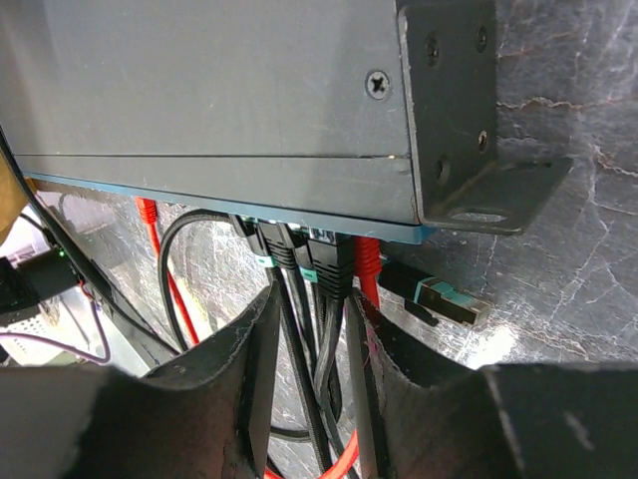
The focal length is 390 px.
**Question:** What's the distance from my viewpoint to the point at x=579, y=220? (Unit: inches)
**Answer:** The depth is 4.0 in.

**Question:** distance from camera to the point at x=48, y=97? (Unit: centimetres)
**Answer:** Roughly 21.0 cm.

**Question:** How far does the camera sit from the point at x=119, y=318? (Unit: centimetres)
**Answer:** Roughly 53.8 cm from the viewpoint.

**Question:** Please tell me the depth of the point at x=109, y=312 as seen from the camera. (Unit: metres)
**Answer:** Depth: 0.554 m.

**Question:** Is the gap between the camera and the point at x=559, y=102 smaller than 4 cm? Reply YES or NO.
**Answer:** NO

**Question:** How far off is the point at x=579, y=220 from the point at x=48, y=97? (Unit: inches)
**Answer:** 9.9 in or so.

